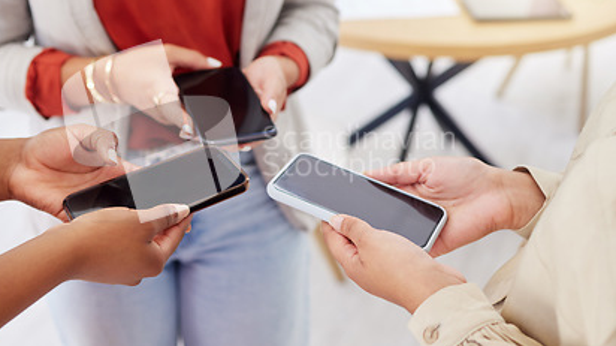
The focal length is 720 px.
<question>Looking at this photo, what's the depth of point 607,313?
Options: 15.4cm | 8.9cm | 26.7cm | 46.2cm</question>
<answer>46.2cm</answer>
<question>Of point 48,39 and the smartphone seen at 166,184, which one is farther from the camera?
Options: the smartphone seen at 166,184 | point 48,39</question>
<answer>point 48,39</answer>
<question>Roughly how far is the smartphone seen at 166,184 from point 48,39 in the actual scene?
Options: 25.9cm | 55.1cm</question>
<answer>25.9cm</answer>
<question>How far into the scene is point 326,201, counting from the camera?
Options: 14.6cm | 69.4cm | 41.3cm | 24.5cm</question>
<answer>69.4cm</answer>
